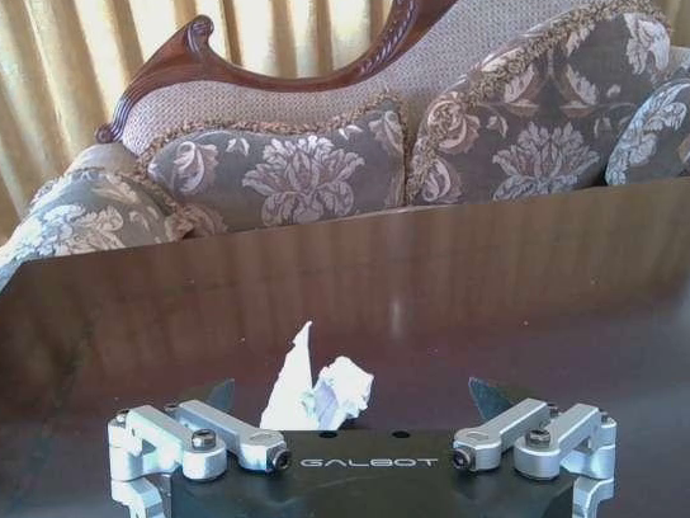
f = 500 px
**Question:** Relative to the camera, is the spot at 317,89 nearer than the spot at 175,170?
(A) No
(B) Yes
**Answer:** A

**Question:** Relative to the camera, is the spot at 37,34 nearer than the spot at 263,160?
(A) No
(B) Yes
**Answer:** A

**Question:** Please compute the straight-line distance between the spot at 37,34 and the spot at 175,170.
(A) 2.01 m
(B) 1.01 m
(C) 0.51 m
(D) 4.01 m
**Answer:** B

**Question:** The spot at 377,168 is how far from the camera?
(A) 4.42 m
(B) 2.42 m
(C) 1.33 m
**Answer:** C

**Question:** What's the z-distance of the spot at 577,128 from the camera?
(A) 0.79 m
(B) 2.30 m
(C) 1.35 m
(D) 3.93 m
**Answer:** C

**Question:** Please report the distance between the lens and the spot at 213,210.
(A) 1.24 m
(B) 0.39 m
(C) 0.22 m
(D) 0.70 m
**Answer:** A

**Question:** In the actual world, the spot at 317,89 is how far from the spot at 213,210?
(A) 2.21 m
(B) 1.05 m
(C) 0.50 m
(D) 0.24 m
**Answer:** C

